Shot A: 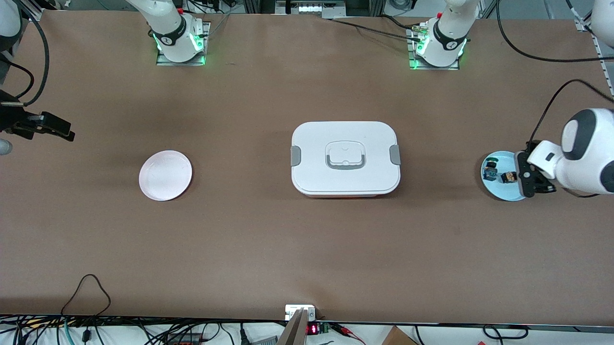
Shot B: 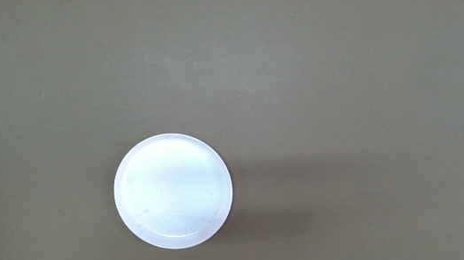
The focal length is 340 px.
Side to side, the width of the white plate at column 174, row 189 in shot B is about 7 inches.
